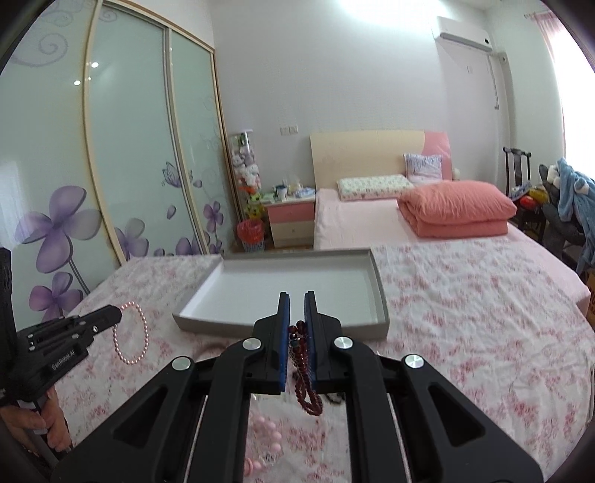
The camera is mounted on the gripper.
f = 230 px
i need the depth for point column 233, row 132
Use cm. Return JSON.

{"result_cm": 216}

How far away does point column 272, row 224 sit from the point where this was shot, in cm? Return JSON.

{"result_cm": 217}

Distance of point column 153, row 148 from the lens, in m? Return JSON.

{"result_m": 1.19}

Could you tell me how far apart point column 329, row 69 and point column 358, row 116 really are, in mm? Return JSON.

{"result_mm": 577}

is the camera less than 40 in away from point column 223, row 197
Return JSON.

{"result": false}

